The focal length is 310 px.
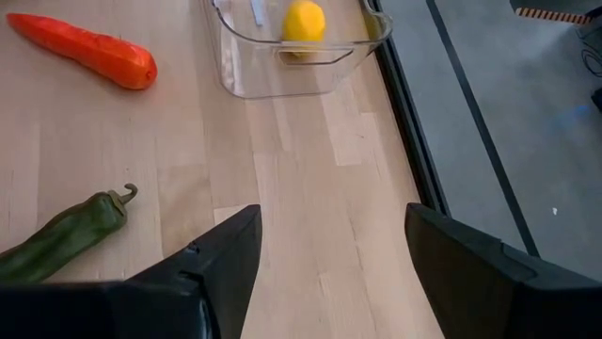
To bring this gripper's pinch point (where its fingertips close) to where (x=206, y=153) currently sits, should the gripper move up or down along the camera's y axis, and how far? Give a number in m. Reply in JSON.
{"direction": "up", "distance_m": 0.035}

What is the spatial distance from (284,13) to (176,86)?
180mm

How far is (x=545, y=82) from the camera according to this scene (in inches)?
81.91

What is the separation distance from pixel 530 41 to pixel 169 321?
288.9 centimetres

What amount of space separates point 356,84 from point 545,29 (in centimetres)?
276.8

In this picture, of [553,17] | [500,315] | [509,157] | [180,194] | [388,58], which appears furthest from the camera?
[553,17]

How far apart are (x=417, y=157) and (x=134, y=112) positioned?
0.326m

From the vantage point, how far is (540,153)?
1.831m

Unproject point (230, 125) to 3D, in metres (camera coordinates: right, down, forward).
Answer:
(-0.075, -0.048, 0.329)

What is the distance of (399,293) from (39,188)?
35.6cm

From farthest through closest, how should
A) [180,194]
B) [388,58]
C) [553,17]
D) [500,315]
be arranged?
[553,17], [388,58], [180,194], [500,315]

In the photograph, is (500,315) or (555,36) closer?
(500,315)

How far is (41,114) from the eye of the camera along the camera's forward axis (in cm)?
27.5

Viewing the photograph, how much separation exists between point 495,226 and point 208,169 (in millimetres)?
1703

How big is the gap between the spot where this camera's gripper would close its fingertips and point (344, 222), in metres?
0.232

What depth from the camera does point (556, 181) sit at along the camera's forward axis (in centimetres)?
179.4

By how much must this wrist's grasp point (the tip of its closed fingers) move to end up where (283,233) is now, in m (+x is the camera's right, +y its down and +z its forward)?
(-0.028, 0.045, 0.201)

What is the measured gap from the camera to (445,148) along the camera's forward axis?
64.33 inches

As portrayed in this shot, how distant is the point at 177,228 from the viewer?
281 millimetres

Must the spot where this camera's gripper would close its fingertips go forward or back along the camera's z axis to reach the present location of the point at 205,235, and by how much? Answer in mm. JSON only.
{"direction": "back", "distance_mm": 28}

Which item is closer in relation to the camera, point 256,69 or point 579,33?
point 256,69

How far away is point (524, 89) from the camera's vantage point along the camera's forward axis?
1984mm

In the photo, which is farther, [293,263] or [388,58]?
[388,58]

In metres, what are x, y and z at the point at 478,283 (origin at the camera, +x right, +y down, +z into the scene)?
(0.040, 0.025, 0.068)

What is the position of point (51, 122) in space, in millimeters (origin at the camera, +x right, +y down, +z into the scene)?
(-227, -43, 276)

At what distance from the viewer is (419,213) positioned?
0.095 meters

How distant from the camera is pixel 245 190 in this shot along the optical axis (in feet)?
1.023
